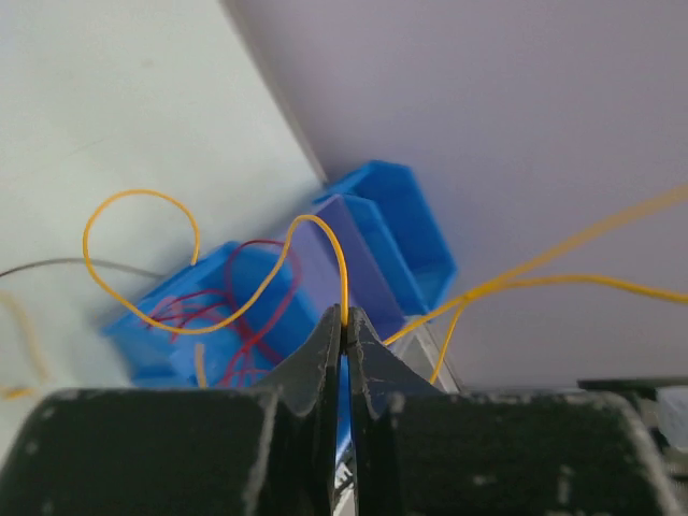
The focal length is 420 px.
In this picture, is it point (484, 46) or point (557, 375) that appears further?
point (557, 375)

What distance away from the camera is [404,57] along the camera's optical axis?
1.973ft

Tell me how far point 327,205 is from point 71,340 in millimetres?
349

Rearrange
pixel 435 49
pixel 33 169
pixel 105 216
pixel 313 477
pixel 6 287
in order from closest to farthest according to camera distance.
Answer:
pixel 313 477, pixel 6 287, pixel 33 169, pixel 105 216, pixel 435 49

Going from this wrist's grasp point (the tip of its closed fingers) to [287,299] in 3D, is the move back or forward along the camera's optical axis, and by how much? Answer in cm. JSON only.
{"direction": "forward", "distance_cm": 30.5}

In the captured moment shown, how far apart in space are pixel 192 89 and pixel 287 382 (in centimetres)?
52.9

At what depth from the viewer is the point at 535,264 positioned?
26.34 inches

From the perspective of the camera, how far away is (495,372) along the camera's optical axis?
2.698ft

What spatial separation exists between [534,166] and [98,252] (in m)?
0.555

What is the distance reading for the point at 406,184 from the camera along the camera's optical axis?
2.254 ft

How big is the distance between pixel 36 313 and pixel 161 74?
0.985 feet

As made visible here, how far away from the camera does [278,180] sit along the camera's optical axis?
0.600 meters

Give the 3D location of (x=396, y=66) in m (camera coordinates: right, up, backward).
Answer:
(0.071, 0.286, -0.613)

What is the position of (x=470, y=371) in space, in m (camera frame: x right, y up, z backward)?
(0.249, -0.224, -0.851)

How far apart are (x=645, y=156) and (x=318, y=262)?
451 mm

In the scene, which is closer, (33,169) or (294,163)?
(33,169)

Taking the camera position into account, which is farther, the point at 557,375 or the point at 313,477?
the point at 557,375

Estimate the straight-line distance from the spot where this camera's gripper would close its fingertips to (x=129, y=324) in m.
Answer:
0.268

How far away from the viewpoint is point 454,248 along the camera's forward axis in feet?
2.374

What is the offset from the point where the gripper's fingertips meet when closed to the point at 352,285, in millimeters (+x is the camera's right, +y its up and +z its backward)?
(9, -20, -514)

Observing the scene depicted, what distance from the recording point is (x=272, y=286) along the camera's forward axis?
1.498ft

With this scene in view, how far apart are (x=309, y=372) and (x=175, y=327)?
1.293ft

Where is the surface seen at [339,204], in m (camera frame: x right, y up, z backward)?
(-0.012, 0.079, -0.592)

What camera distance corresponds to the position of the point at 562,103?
53.9 cm

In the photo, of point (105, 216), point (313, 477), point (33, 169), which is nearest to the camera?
point (313, 477)

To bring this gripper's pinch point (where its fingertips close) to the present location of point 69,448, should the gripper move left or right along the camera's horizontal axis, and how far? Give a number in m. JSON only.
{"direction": "left", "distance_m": 0.019}

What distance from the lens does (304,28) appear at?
645 millimetres
